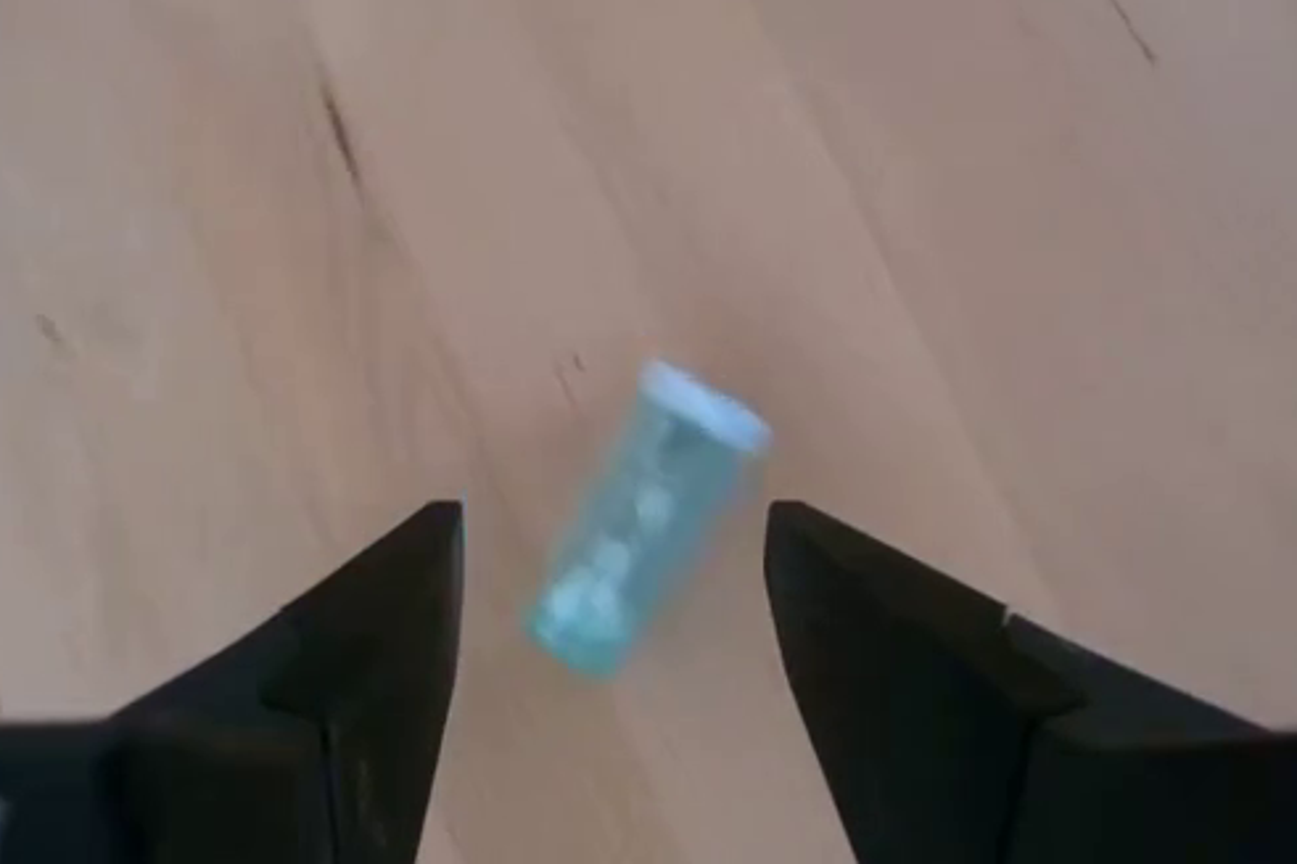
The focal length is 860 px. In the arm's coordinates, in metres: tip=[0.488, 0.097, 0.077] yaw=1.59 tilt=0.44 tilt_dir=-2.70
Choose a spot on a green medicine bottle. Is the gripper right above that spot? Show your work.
Green medicine bottle: at (637, 527)
Where the gripper would land: (672, 484)
Error right in the image ≈ -0.008 m
Error up in the image ≈ -0.010 m
Image right, in the arm's axes = (cos(yaw), sin(yaw)) = (cos(1.59), sin(1.59)) = (-0.019, 1.000)
Image up, in the arm's axes = (-sin(yaw), cos(yaw)) = (-1.000, -0.019)
Move = error right × image right + error up × image up = -0.008 × (-0.019, 1.000) + (-0.010) × (-1.000, -0.019) = (0.010, -0.008) m
Goal = tip + move = (0.488, 0.097) + (0.010, -0.008) = (0.498, 0.089) m
Length of the move = √(0.010² + (-0.008)²) = 0.013 m
Lined up (within 0.02 m)? 0.013 < 0.02, so yes
